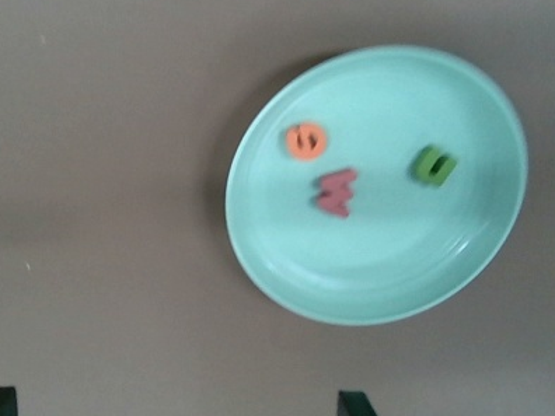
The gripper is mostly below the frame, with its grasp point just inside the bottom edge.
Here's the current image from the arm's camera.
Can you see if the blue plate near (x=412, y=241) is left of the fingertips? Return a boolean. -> False
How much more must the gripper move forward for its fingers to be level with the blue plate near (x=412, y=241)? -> 23.5 centimeters
